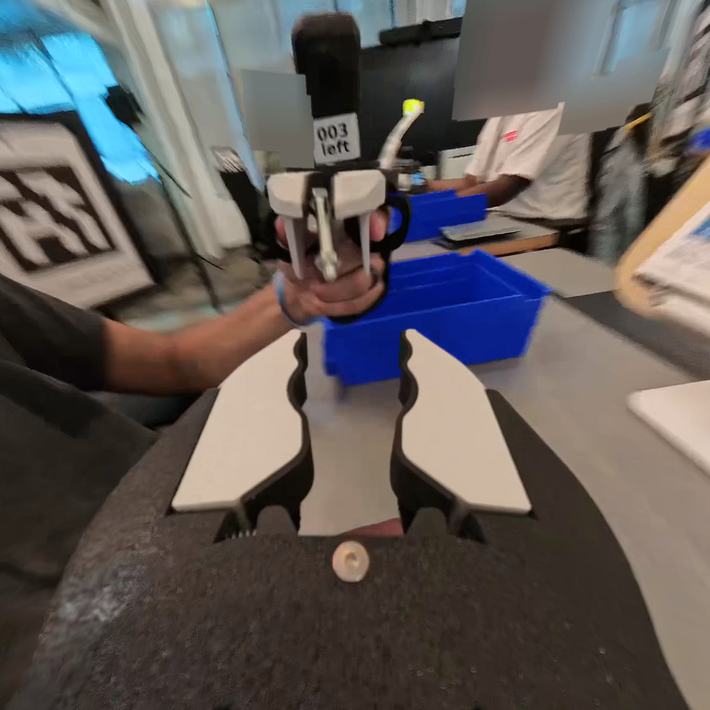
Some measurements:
Say the depth of the point at x=380, y=46.
a. 293.5 cm b. 567.2 cm
Answer: a
Say the depth of the blue bin at x=442, y=315.
a. 36.5 cm b. 53.6 cm
Answer: a
Say the depth of the white tray at x=676, y=426.
a. 29.3 cm b. 19.6 cm c. 43.7 cm d. 13.2 cm
Answer: a
Say the depth of the bolt at x=324, y=230.
a. 58.1 cm b. 12.6 cm c. 27.0 cm d. 125.1 cm
Answer: b
Say the depth of the point at x=542, y=213.
a. 113.5 cm b. 397.7 cm c. 212.4 cm d. 744.5 cm
Answer: a
Say the depth of the point at x=567, y=215.
a. 112.8 cm b. 78.2 cm
Answer: a
What's the spatial distance between the bolt at x=324, y=230 and the white tray at x=676, y=426?
a. 20.9 cm b. 38.9 cm
Answer: b
What distance is the point at x=672, y=572 from the camera at?
a. 12.5 cm b. 20.5 cm
Answer: b
